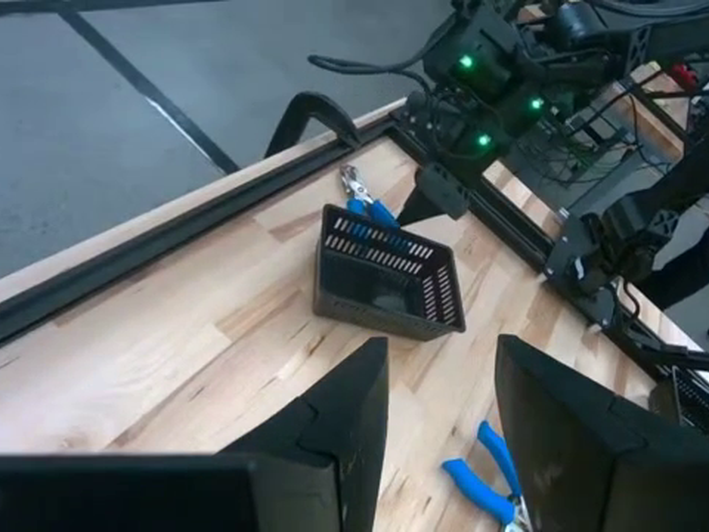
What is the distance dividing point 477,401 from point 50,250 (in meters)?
1.24

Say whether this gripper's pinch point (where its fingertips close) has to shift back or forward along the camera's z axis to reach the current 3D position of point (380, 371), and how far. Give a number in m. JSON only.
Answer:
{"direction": "back", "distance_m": 0.021}

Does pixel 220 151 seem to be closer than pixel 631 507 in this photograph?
No

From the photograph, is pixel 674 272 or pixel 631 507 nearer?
pixel 631 507

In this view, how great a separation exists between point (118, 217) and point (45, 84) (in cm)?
56.3

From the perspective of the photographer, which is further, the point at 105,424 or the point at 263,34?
the point at 263,34

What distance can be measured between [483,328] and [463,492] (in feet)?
0.66

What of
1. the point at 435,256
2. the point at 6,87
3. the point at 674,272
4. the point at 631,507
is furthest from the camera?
the point at 674,272

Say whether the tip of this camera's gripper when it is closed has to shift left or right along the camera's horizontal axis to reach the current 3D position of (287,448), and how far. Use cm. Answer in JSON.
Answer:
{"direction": "left", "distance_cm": 3.0}

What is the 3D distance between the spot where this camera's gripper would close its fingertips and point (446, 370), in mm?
408

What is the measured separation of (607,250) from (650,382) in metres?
0.21

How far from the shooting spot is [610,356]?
2.117ft

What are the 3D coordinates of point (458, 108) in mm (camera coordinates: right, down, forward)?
(101, -152, 456)

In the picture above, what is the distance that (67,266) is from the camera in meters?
0.38

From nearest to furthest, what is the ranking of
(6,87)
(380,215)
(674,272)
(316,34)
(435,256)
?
1. (435,256)
2. (380,215)
3. (6,87)
4. (674,272)
5. (316,34)

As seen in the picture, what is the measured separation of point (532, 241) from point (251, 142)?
1.45 metres

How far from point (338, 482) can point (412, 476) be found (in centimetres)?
38.8

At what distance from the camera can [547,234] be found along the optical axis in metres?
0.73

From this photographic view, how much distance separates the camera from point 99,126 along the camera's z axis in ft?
5.35

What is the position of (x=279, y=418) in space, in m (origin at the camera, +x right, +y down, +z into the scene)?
(-0.010, 0.022, 0.068)

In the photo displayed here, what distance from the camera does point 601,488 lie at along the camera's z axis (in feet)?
0.19

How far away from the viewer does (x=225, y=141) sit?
1.85 metres

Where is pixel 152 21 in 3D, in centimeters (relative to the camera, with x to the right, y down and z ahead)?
(-83.9, -102.5, 209.5)

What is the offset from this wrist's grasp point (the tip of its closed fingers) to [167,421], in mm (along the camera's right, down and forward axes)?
(-154, 91, 246)

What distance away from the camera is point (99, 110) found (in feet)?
5.50

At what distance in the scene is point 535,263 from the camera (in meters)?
0.68

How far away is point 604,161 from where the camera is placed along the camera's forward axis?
9.217 feet
